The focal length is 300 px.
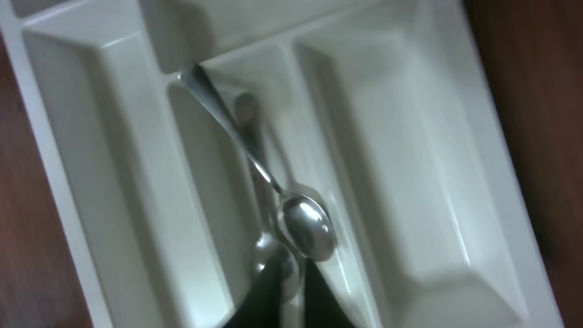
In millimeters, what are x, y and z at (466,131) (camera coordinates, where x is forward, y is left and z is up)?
(206, -125, 22)

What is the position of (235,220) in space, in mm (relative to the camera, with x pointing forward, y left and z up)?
(264, 48, -51)

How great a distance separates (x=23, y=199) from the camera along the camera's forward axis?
0.29 metres

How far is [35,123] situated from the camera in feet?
0.78

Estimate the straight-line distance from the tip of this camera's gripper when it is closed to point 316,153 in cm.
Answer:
13.2

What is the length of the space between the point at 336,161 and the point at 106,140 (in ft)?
0.71

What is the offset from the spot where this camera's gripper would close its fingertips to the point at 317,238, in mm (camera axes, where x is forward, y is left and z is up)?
(153, -24, -28)

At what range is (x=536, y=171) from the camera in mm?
244

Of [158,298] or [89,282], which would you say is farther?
[158,298]

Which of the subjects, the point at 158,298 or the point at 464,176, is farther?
the point at 158,298

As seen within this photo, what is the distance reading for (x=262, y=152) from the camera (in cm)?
26.5

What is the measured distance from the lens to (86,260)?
234 millimetres

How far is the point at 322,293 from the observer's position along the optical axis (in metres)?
0.07

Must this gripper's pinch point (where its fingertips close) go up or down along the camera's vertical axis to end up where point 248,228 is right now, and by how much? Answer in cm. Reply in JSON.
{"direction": "down", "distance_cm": 2.4}

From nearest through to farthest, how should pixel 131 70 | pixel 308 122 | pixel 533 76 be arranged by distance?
pixel 308 122, pixel 533 76, pixel 131 70

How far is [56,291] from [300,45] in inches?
13.06

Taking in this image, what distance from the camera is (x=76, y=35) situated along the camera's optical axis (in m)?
0.26

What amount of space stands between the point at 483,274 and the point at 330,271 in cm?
12.3

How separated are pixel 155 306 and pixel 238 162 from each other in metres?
0.16

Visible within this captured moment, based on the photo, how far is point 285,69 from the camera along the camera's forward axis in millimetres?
237

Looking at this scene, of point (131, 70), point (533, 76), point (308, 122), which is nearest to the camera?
point (308, 122)

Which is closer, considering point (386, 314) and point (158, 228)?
point (386, 314)

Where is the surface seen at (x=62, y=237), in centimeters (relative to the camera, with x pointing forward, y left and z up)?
(29.1, 22.5, -7.4)

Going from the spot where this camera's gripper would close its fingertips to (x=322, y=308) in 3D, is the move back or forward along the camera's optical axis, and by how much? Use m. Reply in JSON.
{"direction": "back", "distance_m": 0.033}

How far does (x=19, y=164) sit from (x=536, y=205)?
481mm

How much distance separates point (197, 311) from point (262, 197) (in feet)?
0.41

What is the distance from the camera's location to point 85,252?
23.4cm
